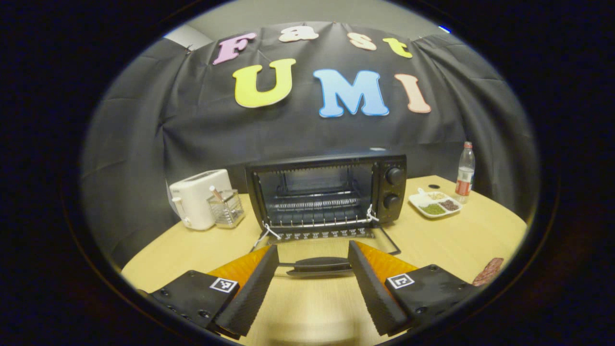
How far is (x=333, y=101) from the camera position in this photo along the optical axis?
648 mm

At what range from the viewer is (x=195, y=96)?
60.7 centimetres

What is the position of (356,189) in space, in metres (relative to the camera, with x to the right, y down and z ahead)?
(0.155, 0.050, 0.473)

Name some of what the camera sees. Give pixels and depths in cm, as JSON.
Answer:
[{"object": "electric oven", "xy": [326, 194], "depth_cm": 51.1}]

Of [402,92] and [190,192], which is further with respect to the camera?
[402,92]

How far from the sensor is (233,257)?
28.5 centimetres

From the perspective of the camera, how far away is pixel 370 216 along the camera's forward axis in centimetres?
32.7

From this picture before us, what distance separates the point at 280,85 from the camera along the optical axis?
24.99 inches

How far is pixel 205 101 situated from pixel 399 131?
106.1cm

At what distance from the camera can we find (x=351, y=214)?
0.382 m

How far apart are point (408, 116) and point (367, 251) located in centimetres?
83.3

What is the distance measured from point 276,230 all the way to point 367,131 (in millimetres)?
619

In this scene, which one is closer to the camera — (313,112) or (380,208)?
(380,208)

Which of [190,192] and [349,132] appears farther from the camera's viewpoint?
[349,132]

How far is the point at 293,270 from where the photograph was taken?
9.14 inches

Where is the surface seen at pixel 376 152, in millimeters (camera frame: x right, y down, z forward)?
(161, -63, 330)

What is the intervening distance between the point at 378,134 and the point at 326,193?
16.78 inches

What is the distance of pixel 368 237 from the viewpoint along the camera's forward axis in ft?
1.047
